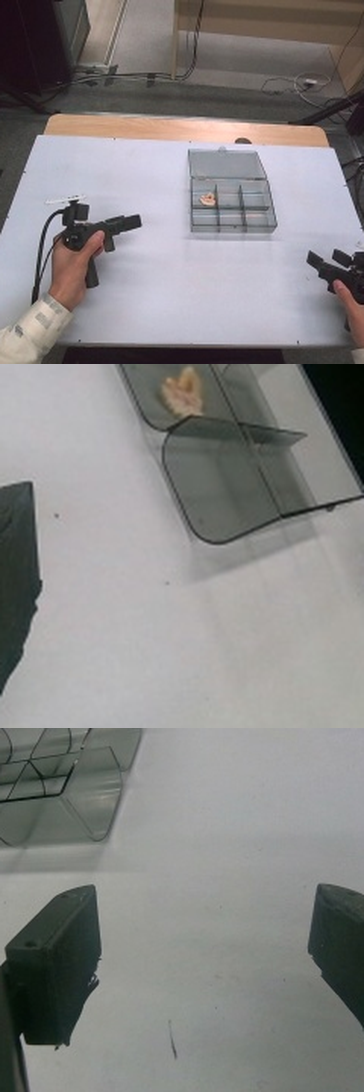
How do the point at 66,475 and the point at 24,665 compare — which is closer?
the point at 24,665

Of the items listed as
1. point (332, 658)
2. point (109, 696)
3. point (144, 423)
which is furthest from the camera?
point (332, 658)

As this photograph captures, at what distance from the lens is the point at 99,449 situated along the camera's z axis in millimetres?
215

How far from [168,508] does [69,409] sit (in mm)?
64

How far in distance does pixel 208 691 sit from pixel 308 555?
181 mm

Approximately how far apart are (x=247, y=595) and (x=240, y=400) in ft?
0.520

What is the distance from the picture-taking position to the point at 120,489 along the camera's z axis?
216mm

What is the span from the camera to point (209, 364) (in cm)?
22.9

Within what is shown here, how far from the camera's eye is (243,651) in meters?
0.241

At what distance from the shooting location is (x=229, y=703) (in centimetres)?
21.6

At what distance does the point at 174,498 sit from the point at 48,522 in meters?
0.087

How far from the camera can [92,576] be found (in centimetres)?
18.1

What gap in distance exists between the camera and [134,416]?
9.85 inches

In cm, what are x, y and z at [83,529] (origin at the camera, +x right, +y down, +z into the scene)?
(-3.7, -0.6, 18.7)

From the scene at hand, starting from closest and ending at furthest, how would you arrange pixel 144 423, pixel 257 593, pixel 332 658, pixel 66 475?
1. pixel 66 475
2. pixel 144 423
3. pixel 257 593
4. pixel 332 658

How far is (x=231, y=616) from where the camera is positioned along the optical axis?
245 millimetres

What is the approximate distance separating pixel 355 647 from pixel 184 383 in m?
0.218

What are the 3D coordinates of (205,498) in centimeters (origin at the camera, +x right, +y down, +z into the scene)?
(1.1, -2.2, 24.0)

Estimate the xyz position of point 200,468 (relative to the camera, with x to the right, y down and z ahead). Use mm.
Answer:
(9, -37, 241)

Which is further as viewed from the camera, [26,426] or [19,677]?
[26,426]

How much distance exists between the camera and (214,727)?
20.3 cm

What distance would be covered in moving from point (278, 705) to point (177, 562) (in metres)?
0.085

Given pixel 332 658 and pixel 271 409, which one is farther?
pixel 271 409
